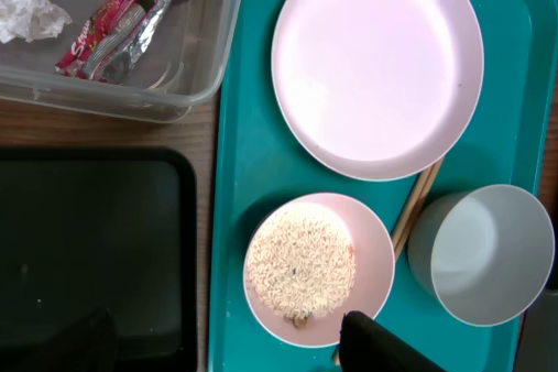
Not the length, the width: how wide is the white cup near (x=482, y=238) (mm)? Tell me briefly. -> The white cup near (x=482, y=238) is approximately 117 millimeters in width.
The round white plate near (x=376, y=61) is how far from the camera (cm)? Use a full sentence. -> The round white plate near (x=376, y=61) has a depth from the camera of 30.7 centimeters.
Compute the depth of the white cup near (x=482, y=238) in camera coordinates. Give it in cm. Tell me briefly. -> The white cup near (x=482, y=238) sits 34.0 centimeters from the camera.
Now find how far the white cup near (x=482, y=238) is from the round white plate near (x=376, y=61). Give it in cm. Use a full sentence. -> As the crow flies, the round white plate near (x=376, y=61) to the white cup near (x=482, y=238) is 19.7 centimeters.
